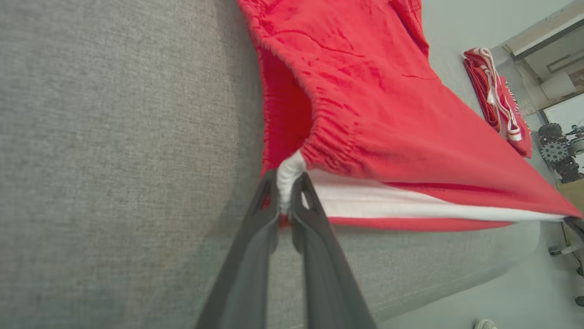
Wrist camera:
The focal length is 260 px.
[request] How much greater is the camera distance to the spot at pixel (168, 129) than to the spot at pixel (47, 317) (centimeters)? No need to be exact.
[reply] 4 centimetres
[request] Which is nearest the camera out of the spot at pixel (487, 79) and the garment at (362, 103)?
[reply] the garment at (362, 103)
[request] Of the two, the spot at pixel (415, 57) and the spot at pixel (122, 71), which is closest to the camera?
[reply] the spot at pixel (122, 71)
[request] Calculate the distance from the garment at (362, 103) to the spot at pixel (487, 79). [centimeters] No need to be exact.
[reply] 37 centimetres
[request] How far away from the viewer does the spot at pixel (214, 104) sit (centimeters)? No need to be exact.
[reply] 13 centimetres
[request] So how far is the spot at pixel (168, 129) from the spot at pixel (122, 71) (centimeters)? No need to be exact.
[reply] 3 centimetres
[request] From the viewpoint of this shot, is the spot at pixel (397, 10) under 63 centimetres away?
[reply] yes
[request] distance the spot at pixel (47, 317) and the spot at pixel (397, 10)
[centimeters] No need to be exact.
[reply] 37 centimetres
